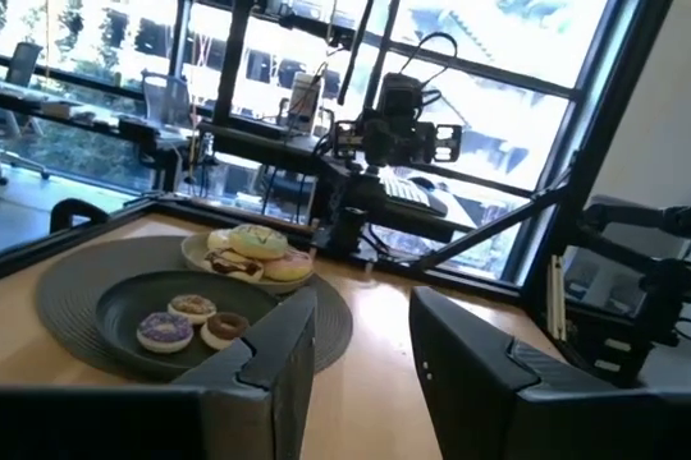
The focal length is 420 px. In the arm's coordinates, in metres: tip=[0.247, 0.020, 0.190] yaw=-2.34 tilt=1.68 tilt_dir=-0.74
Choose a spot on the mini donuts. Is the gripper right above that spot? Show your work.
Mini donuts: pixel (190, 318)
Where the gripper would land: below the image
Offset right in the image: about -0.111 m
Offset up in the image: about 0.285 m
Image right, in the arm's axes = (cos(yaw), sin(yaw)) = (cos(-2.34), sin(-2.34)) = (-0.696, -0.718)
Image up, in the arm's axes = (-sin(yaw), cos(yaw)) = (0.718, -0.696)
Move = offset right * image right + offset up * image up = -0.111 * (-0.696, -0.718) + 0.285 * (0.718, -0.696) = (0.282, -0.119) m
Goal = tip + move = (0.247, 0.020) + (0.282, -0.119) = (0.529, -0.099) m
Distance to move = sqrt(0.282^2 + (-0.119)^2) = 0.306 m
Lined up (within 0.02 m)? 0.306 >= 0.02, so no
